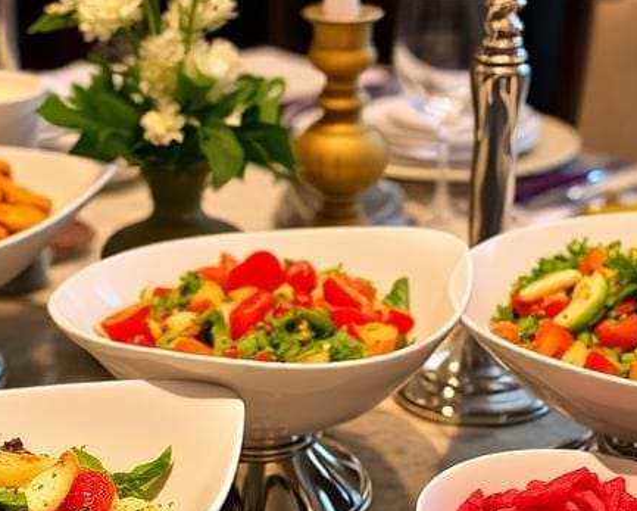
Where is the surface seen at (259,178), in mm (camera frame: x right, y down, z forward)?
(-70, -91, 1955)

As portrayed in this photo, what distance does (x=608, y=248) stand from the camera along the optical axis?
130 cm

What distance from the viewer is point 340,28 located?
4.87 ft

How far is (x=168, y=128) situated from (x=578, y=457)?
0.48 metres

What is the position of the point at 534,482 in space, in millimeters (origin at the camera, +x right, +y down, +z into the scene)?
(140, 147, 1063)

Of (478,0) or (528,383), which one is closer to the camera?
(528,383)

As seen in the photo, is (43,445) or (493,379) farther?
(493,379)

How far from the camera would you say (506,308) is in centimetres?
126

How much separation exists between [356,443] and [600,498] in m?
0.35

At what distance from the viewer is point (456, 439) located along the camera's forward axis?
52.9 inches

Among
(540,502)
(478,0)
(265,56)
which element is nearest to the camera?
(540,502)

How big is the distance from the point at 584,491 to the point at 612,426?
134 mm

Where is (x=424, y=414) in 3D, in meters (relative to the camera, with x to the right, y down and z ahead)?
(0.09, 0.13, 1.38)

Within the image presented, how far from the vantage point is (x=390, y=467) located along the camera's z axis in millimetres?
1301

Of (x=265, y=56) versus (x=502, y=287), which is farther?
(x=265, y=56)

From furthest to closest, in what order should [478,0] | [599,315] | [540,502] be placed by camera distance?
[478,0], [599,315], [540,502]

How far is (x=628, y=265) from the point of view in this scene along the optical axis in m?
1.24

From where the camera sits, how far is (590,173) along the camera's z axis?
1884 millimetres

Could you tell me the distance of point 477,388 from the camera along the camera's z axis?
4.56 feet

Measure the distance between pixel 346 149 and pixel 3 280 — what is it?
37cm

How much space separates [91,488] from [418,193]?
38.0 inches

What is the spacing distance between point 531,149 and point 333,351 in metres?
0.83

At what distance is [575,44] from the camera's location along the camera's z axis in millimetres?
2561
